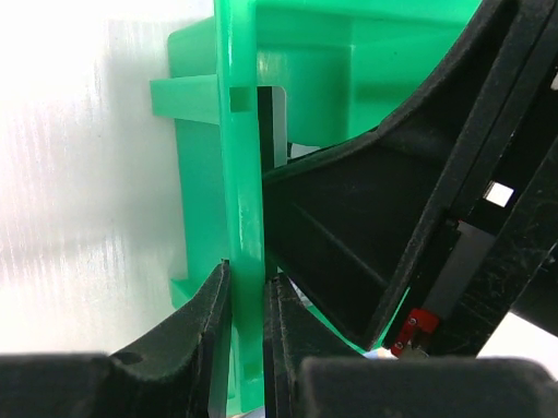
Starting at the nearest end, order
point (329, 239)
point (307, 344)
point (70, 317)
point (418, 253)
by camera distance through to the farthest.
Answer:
point (307, 344), point (418, 253), point (329, 239), point (70, 317)

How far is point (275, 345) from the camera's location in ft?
0.274

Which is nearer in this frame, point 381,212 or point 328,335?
point 328,335

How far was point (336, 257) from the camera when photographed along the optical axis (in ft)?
0.445

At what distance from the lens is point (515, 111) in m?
0.086

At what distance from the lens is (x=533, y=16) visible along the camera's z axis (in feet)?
0.265

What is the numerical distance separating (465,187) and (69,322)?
0.168m

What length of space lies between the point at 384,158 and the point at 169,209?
0.111 meters

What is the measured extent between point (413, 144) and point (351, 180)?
2.2 cm

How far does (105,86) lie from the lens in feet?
0.562

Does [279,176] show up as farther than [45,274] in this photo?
No

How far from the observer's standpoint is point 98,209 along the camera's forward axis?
0.180 metres

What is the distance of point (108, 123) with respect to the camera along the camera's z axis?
0.175 meters

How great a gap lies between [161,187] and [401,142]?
0.114 m

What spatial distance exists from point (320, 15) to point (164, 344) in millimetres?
109

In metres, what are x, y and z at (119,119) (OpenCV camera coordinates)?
(-0.066, -0.037, 0.177)

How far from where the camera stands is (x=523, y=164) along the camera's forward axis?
3.59 inches

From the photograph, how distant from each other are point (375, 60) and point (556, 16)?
0.134 m

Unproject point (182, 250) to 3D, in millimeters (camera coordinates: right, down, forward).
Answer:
(-46, 20, 203)

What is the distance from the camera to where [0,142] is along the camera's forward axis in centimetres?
15.6

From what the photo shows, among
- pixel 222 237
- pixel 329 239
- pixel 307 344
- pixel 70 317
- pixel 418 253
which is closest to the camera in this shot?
pixel 307 344

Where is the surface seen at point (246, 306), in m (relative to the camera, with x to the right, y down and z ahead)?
(-0.010, 0.031, 0.135)
